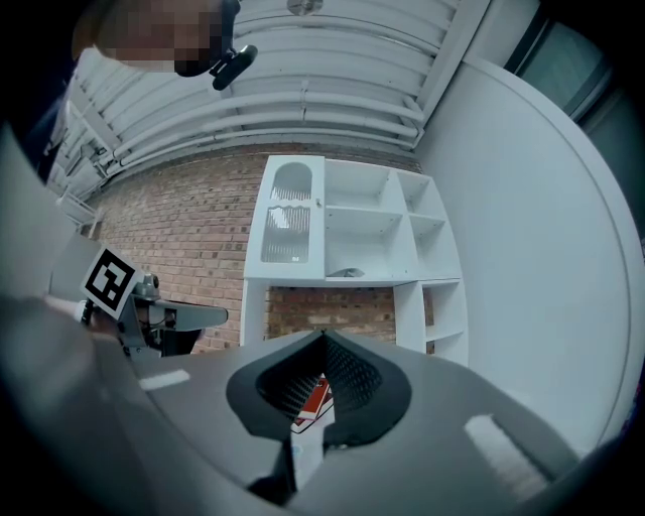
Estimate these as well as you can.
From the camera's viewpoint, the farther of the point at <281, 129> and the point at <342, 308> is the point at <281, 129>.
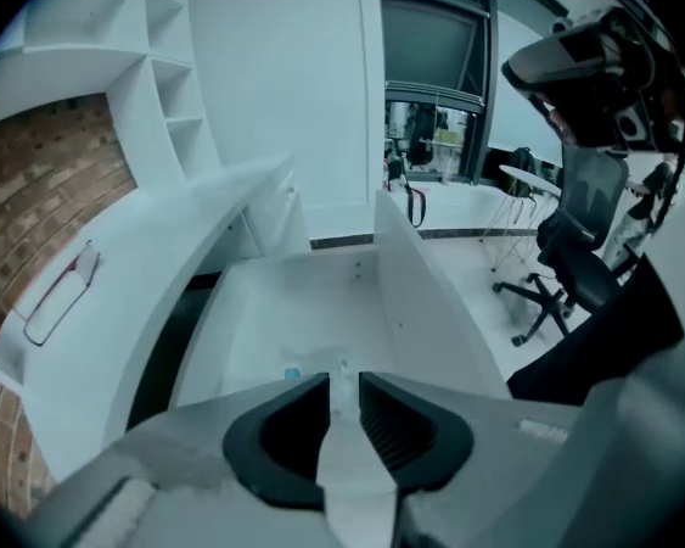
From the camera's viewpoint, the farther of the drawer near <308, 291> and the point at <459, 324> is the drawer near <308, 291>.
